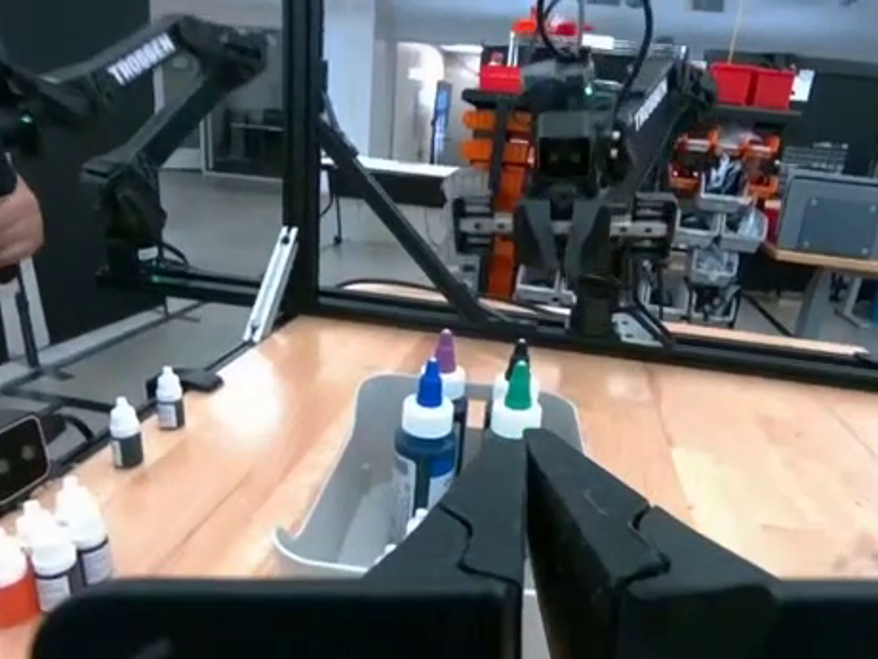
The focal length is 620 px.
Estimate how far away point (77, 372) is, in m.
2.357
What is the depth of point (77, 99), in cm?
50.7
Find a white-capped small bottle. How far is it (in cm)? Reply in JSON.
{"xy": [168, 393], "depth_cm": 46.5}
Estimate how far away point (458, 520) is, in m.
0.071
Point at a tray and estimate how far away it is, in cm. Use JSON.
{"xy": [334, 549], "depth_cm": 34.1}
